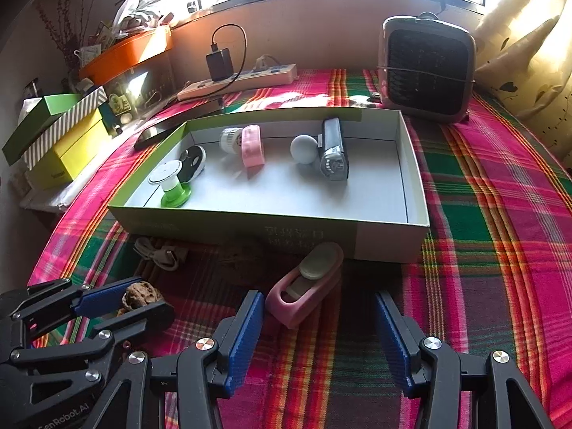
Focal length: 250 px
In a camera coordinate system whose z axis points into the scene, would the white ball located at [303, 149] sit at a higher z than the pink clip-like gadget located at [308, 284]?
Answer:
yes
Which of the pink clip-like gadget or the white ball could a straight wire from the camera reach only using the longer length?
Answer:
the white ball
